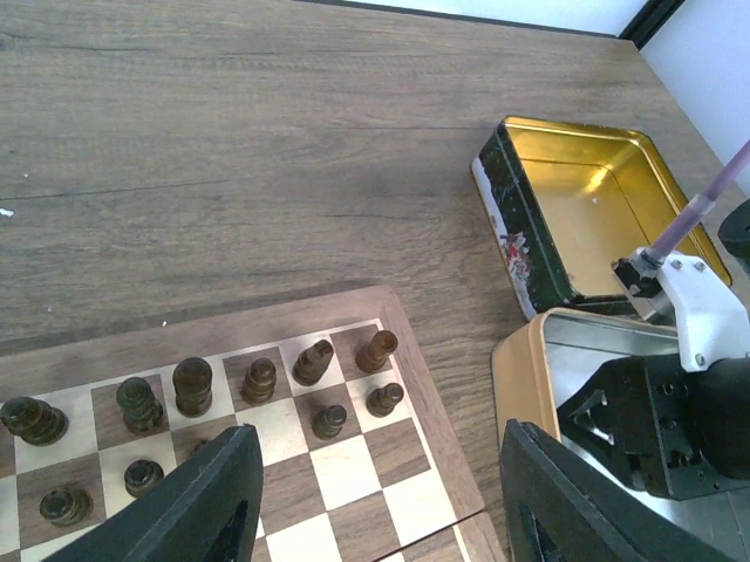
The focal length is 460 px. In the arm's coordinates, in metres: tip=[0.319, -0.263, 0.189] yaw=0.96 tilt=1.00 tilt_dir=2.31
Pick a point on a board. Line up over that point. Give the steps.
Board: at (360, 494)
Where the gripper would land: (282, 510)
Error right in the picture ≈ 0.038 m
Error up in the picture ≈ 0.008 m
Picture right, in the arm's axes = (cos(yaw), sin(yaw)) = (cos(0.96), sin(0.96)) = (0.574, 0.819)
Picture up, in the arm's axes = (-sin(yaw), cos(yaw)) = (-0.819, 0.574)
Move = error right * picture right + error up * picture up = 0.038 * (0.574, 0.819) + 0.008 * (-0.819, 0.574) = (0.015, 0.036) m
Target = tip + move = (0.319, -0.263) + (0.015, 0.036) = (0.334, -0.227) m
Length of the move = sqrt(0.015^2 + 0.036^2) = 0.039 m
Lined up already (within 0.02 m)? 0.039 >= 0.02, so no
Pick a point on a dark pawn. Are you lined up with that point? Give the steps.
Dark pawn: at (29, 418)
Where the gripper would land: (282, 510)
Error right in the picture ≈ -0.106 m
Error up in the picture ≈ 0.028 m
Picture right, in the arm's axes = (cos(yaw), sin(yaw)) = (cos(0.96), sin(0.96)) = (0.574, 0.819)
Picture up, in the arm's axes = (-sin(yaw), cos(yaw)) = (-0.819, 0.574)
Move = error right * picture right + error up * picture up = -0.106 * (0.574, 0.819) + 0.028 * (-0.819, 0.574) = (-0.084, -0.071) m
Target = tip + move = (0.319, -0.263) + (-0.084, -0.071) = (0.235, -0.334) m
Length of the move = sqrt((-0.084)^2 + (-0.071)^2) = 0.110 m
Lined up (within 0.02 m)? 0.110 >= 0.02, so no
